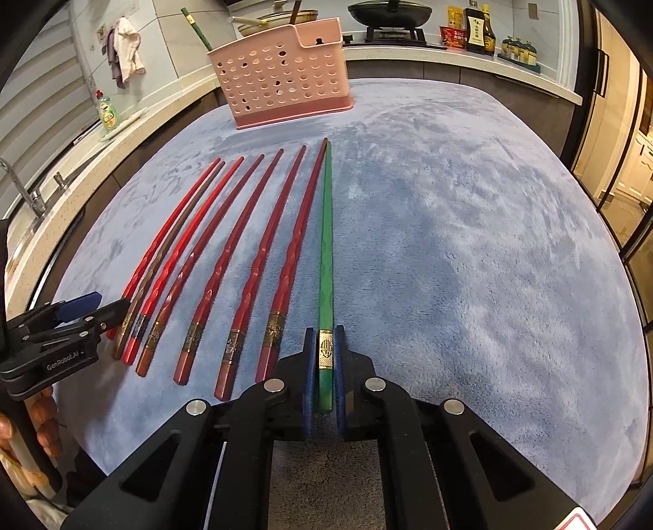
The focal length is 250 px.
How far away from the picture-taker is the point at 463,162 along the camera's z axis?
190 millimetres

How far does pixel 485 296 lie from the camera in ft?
0.391

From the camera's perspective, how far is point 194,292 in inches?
6.18

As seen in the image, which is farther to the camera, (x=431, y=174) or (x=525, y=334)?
(x=431, y=174)

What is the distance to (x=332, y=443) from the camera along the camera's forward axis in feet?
0.308

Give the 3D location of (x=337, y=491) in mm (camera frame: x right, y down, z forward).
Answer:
(4, 94, 80)

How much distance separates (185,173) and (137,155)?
1.061ft

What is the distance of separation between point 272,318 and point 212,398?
2.23 inches

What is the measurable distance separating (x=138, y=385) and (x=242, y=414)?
0.121 metres

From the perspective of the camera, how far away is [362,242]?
155 millimetres

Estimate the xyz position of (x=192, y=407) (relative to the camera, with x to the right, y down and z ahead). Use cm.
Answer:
(-4.3, 4.2, 6.3)

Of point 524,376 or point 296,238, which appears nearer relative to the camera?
point 524,376

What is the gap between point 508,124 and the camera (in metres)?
0.241

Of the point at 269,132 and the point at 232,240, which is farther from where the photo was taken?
the point at 269,132

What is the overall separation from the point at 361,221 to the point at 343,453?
137mm

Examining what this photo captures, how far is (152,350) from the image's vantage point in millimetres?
134

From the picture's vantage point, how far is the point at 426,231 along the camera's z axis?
0.150 meters

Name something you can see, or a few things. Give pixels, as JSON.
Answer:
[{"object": "sink tap", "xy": [24, 191]}]
